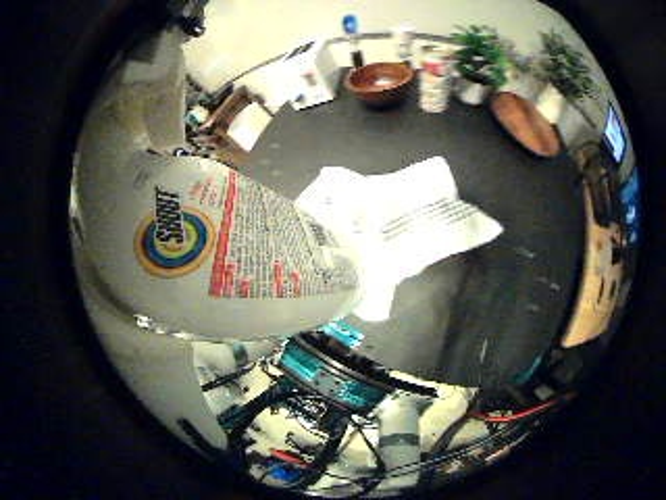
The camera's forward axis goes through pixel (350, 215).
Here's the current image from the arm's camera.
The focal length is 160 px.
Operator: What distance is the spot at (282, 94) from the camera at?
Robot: approximately 0.934 m
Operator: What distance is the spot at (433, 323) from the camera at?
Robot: approximately 0.230 m
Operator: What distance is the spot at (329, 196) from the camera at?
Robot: approximately 0.327 m
